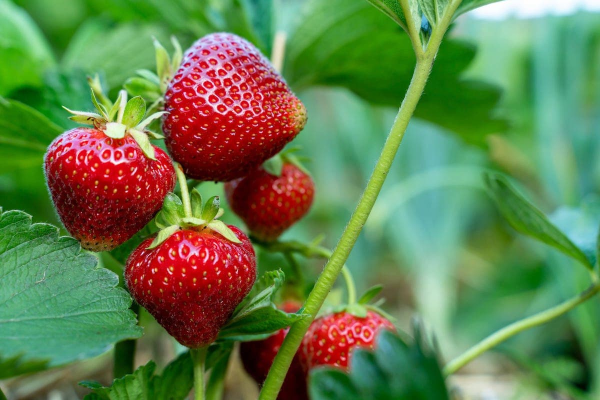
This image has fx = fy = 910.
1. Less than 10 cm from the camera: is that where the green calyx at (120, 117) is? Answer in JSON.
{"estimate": false}
